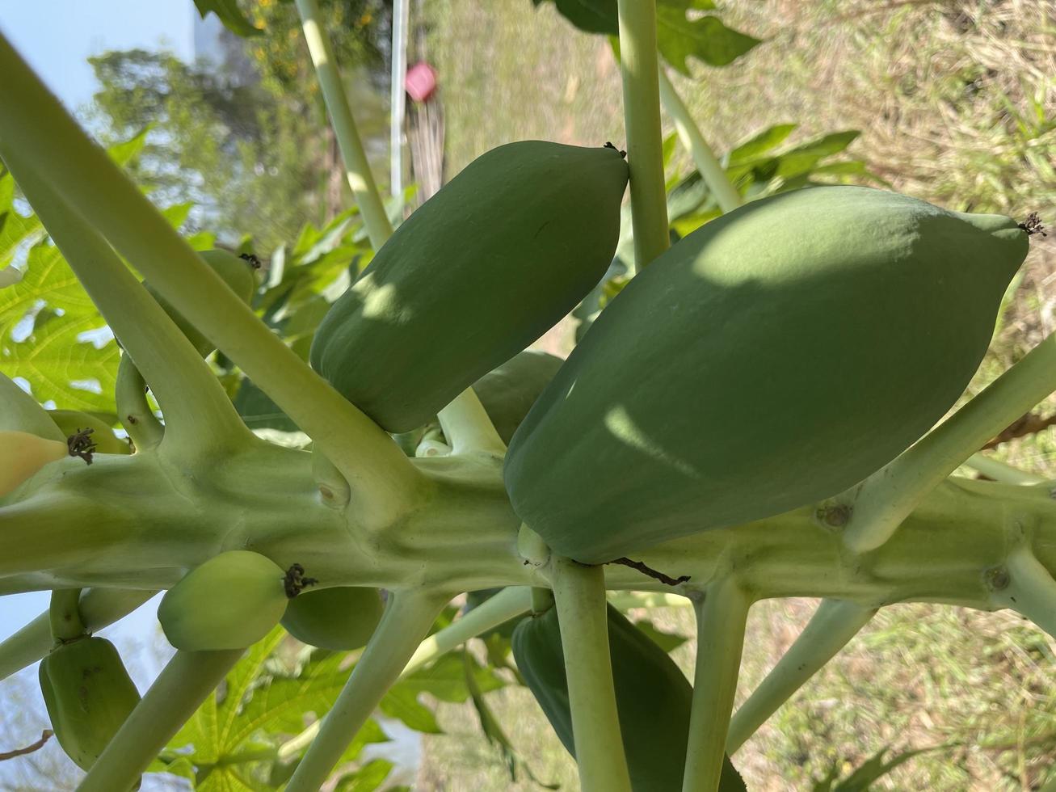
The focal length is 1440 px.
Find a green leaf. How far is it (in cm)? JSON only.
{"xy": [698, 39], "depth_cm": 88.9}
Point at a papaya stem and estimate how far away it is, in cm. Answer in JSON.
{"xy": [798, 665], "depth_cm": 73.6}
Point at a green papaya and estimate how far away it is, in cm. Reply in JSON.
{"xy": [762, 368], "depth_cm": 53.3}
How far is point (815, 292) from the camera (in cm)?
52.8
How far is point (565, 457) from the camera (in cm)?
58.0
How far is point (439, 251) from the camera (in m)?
0.597
